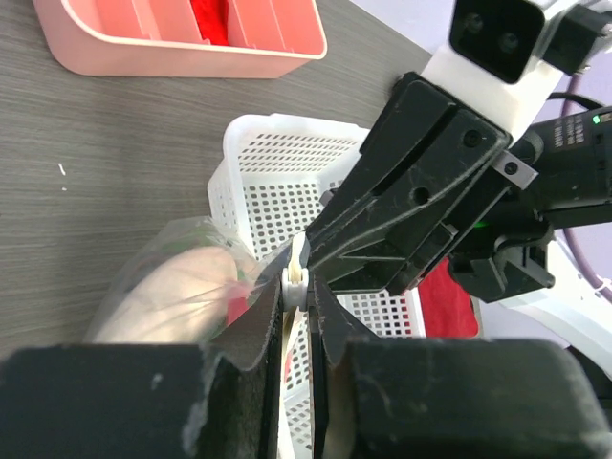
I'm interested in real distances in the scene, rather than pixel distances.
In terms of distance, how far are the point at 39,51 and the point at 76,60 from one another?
0.039 meters

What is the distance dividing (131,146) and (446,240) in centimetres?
31.7

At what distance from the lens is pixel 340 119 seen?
62.4 cm

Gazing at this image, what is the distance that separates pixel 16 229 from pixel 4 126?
3.33 inches

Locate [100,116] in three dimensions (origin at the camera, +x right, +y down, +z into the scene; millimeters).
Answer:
(-196, -110, 354)

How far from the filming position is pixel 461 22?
0.173 m

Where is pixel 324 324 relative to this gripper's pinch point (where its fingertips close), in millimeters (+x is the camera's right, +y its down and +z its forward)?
(8, 4, -60)

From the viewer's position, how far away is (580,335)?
0.324m

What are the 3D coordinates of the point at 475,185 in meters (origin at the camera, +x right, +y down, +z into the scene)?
(0.084, -0.023, 0.187)

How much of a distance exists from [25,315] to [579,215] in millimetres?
405

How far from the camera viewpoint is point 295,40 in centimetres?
48.8

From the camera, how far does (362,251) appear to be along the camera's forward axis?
181 mm

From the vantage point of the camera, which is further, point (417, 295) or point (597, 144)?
point (417, 295)

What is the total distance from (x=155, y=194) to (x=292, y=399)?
28.4cm

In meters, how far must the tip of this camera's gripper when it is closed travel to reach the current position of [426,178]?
0.072

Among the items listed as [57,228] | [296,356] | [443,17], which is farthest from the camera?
[443,17]

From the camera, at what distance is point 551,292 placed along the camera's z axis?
0.987ft

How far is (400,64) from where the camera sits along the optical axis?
80.6 centimetres

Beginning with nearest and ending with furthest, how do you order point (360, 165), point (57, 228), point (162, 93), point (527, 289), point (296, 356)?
point (360, 165) → point (527, 289) → point (57, 228) → point (162, 93) → point (296, 356)

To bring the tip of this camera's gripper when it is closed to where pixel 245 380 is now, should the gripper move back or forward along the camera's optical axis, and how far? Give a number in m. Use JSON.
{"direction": "back", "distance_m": 0.104}

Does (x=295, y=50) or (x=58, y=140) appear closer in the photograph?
(x=58, y=140)

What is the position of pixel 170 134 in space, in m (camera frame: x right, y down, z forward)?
(-0.147, -0.105, 0.403)

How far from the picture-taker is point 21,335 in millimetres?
288

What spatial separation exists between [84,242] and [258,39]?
0.307 m

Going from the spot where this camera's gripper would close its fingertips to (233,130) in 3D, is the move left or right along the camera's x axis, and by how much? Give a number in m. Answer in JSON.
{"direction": "left", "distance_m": 0.061}

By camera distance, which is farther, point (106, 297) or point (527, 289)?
point (106, 297)

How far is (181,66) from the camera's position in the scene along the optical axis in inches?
15.01
